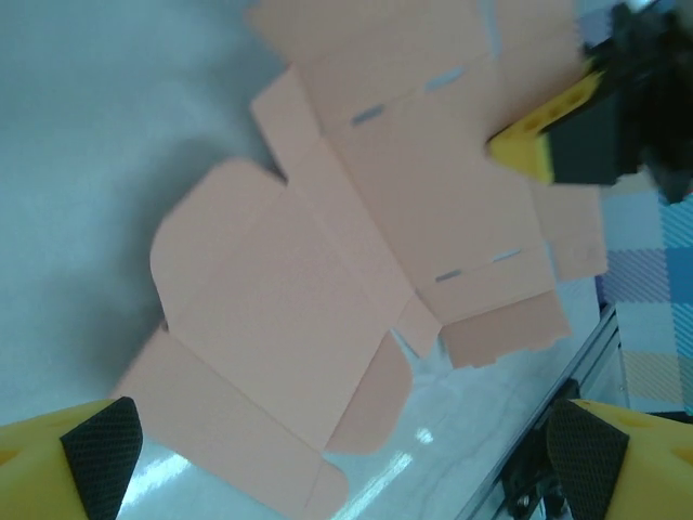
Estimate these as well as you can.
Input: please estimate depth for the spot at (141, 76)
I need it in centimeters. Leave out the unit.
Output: 20.5
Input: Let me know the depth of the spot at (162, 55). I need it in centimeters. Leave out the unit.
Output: 21.3
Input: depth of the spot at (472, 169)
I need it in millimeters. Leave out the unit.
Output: 264
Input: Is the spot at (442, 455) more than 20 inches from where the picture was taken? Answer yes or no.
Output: no
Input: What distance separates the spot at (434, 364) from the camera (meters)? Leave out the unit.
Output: 0.357
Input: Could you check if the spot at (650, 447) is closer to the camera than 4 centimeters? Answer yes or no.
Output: no
